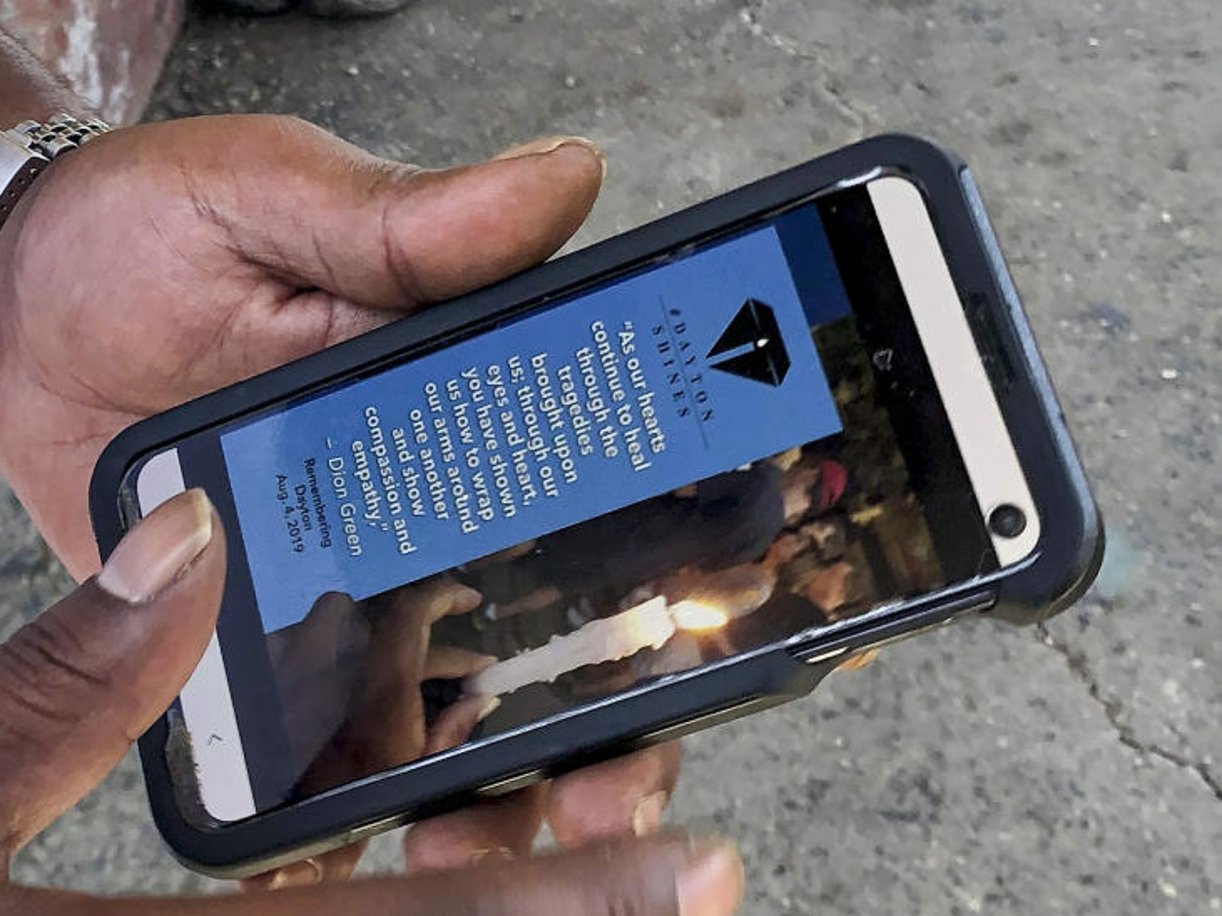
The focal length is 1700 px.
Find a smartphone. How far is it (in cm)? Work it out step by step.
Location: (609, 503)
Opposite edges: (141, 746), (1027, 328)
Apparent size = √((1027 − 141)² + (746 − 328)²) = 980 px
True size ≈ 14.4 cm
Distance = focal length × true size / apparent size = 1700 × 14.4 / 980 = 25.0 cm
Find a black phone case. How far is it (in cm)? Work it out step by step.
Location: (726, 679)
Opposite edges: (149, 754), (1027, 336)
Apparent size = √((1027 − 149)² + (754 − 336)²) = 972 px
True size ≈ 14.0 cm
Distance = focal length × true size / apparent size = 1700 × 14.0 / 972 = 24.5 cm
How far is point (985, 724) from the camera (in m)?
0.39
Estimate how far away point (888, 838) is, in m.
0.38
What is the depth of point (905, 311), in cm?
24.0
